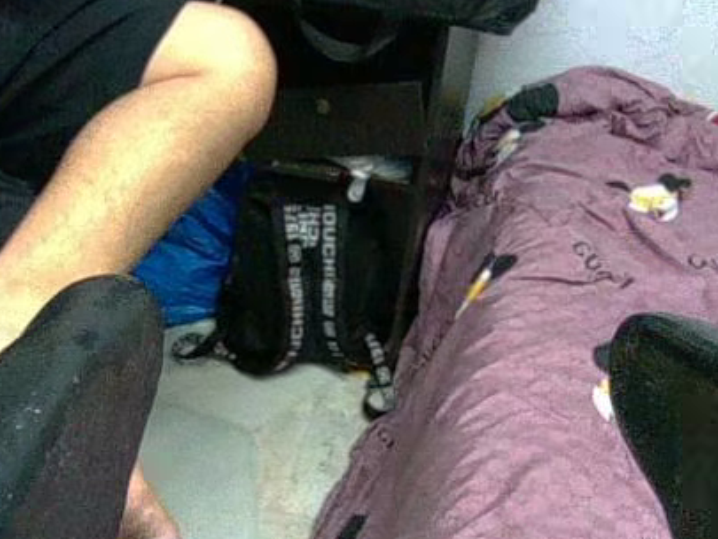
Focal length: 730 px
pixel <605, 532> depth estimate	548 millimetres.
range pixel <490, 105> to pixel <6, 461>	1323 millimetres.
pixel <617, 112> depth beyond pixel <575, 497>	648 millimetres.
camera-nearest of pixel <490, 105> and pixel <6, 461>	Pixel <6, 461>.
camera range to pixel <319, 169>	1105 millimetres.
